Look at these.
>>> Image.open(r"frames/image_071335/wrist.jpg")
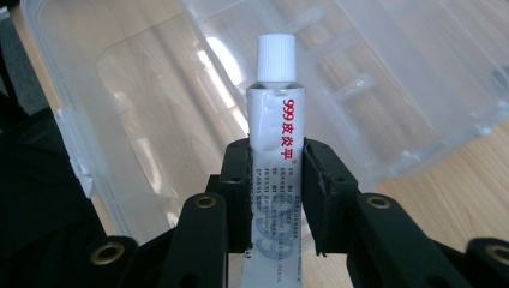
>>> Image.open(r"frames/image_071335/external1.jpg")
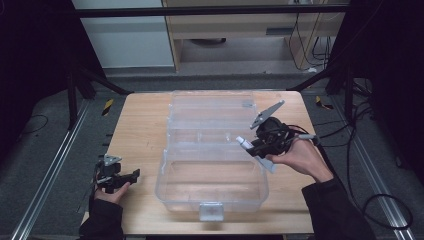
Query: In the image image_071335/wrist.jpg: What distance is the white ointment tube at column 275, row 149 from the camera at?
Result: ~4 in.
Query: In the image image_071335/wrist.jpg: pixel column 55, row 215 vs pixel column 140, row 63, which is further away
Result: Pixel column 140, row 63.
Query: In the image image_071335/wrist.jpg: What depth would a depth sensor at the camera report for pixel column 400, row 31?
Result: ~14 in.
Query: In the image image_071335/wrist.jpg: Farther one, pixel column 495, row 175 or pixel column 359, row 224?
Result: Pixel column 495, row 175.
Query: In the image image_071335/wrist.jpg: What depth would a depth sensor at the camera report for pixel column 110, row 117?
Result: ~12 in.
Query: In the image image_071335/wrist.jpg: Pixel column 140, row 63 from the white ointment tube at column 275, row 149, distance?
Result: ~12 in.
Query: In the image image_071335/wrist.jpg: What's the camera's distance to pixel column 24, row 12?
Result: ~14 in.
